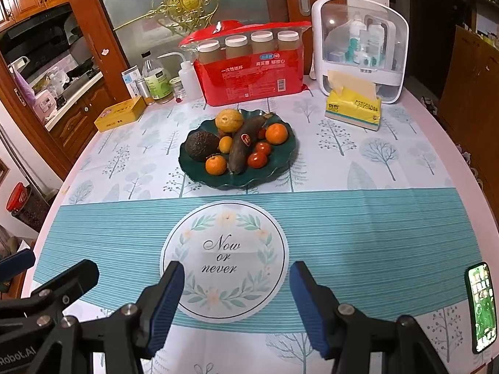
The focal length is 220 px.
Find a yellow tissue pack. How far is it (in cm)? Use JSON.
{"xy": [352, 102], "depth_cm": 42.0}
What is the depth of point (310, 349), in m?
0.234
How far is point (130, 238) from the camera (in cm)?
38.6
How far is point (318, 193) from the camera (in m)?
0.367
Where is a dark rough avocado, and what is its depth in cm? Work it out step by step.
Pixel: (202, 144)
Edge pixels: (187, 154), (214, 135)
Size in pixels = √((214 - 187)² + (154 - 135)²) = 33 px
True size ≈ 6.6 cm
Distance from the camera = focal length · true size / size in pixels = 220 · 6.6 / 33 = 44.0 cm
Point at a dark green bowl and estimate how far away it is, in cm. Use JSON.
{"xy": [281, 153], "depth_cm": 41.6}
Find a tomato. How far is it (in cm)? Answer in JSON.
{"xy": [257, 160], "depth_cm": 40.0}
